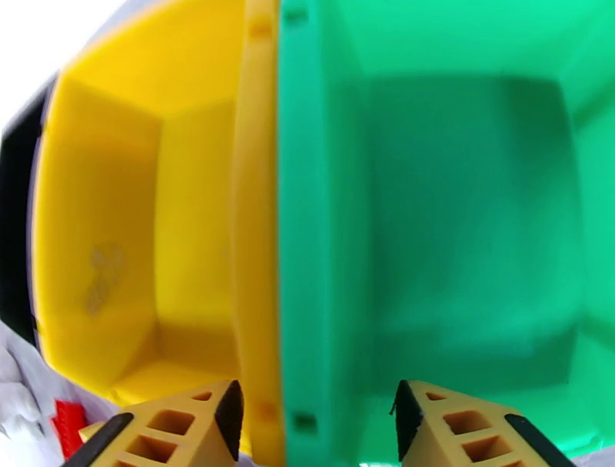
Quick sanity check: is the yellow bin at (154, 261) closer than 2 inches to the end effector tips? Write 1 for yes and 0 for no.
0
